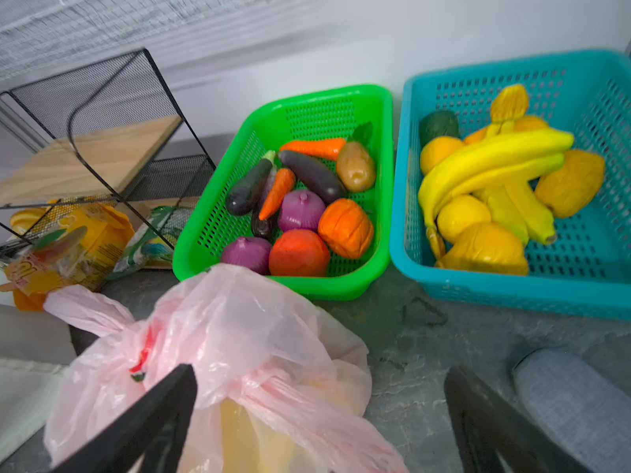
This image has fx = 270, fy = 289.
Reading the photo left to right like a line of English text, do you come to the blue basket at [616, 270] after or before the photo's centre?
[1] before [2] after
2
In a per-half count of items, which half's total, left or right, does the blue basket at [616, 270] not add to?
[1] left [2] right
1
